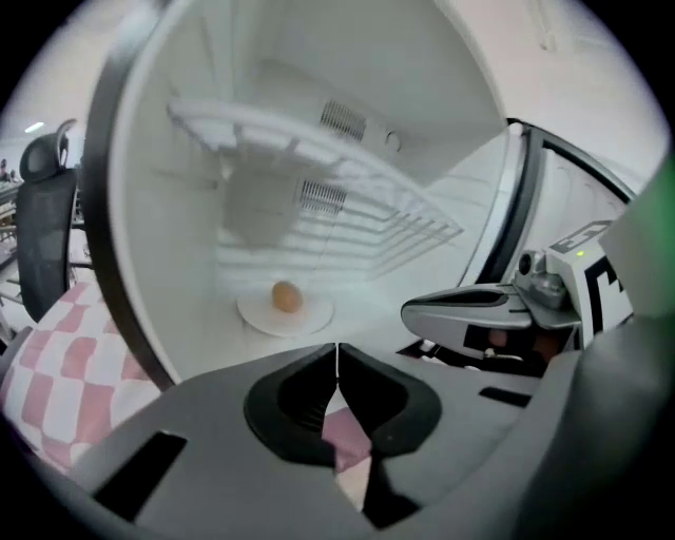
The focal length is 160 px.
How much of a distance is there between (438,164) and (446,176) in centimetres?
3.5

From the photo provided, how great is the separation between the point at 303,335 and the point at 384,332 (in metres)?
0.140

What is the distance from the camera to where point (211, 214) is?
0.166 meters

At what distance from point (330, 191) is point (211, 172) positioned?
0.627 ft

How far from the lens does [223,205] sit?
0.645 feet

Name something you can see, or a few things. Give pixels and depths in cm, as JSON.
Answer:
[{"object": "white plate", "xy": [265, 317], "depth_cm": 21.5}, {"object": "brown egg", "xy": [286, 296], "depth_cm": 22.8}]

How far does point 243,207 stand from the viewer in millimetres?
214

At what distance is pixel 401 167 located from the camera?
1.012ft

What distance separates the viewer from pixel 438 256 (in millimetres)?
265

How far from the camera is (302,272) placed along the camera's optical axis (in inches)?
12.57

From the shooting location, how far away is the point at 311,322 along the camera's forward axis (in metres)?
0.240

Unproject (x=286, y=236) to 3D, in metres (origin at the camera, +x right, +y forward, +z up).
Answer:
(-0.091, 0.271, 0.057)

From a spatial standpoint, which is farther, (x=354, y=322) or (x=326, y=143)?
(x=354, y=322)

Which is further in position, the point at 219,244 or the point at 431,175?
the point at 431,175

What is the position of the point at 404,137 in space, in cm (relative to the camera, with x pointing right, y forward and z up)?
(14.8, 27.7, 29.0)

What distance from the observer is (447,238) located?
0.249m

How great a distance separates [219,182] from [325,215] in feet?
0.594
